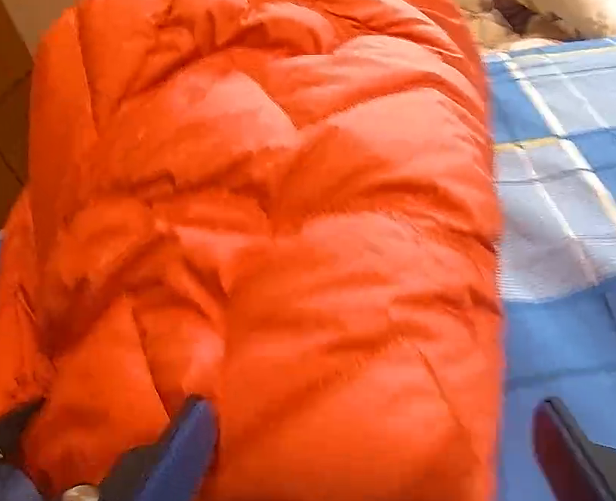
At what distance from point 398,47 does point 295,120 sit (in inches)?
2.80

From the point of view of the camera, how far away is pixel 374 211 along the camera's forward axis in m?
0.15

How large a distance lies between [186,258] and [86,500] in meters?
0.08

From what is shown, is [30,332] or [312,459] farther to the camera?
[30,332]

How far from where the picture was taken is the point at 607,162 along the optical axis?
29.1 centimetres

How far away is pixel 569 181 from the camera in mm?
292

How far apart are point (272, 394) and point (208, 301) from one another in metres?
0.03

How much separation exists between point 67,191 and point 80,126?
26 mm

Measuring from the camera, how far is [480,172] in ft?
0.54

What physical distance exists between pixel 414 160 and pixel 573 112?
290mm

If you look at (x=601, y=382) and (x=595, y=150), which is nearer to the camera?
(x=601, y=382)

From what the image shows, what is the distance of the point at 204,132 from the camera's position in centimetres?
15.3

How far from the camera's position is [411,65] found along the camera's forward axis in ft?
0.60

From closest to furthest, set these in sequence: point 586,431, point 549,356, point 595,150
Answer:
point 586,431 → point 549,356 → point 595,150

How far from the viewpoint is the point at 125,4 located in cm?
17.0

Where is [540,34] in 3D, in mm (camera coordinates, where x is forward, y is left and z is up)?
(730, -419, 418)

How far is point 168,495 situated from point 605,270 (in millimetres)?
251

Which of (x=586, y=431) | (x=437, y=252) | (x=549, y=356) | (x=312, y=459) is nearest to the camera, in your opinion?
(x=312, y=459)

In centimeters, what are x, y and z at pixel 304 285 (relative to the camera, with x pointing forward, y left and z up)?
(13.2, 0.1, -1.0)

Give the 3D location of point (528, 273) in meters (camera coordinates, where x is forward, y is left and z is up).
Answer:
(0.253, -0.129, -0.012)

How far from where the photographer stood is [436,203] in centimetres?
14.9

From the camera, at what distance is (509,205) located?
0.30 m
